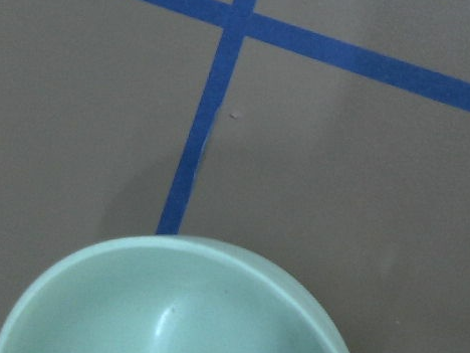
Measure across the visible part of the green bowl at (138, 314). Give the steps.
True size ≈ 11.8 cm
Edge pixels: (9, 315), (326, 315)
Size in the image = 326 - 9 = 317 px
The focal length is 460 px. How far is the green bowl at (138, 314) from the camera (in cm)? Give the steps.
Distance from the camera = focal length × true size / size in the image = 460 × 11.8 / 317 = 17.1 cm
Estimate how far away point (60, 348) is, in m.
0.178
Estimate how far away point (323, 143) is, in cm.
18.7
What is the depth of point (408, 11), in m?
0.178
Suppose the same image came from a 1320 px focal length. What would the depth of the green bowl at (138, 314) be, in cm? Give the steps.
Distance from the camera = focal length × true size / size in the image = 1320 × 11.8 / 317 = 49.1 cm
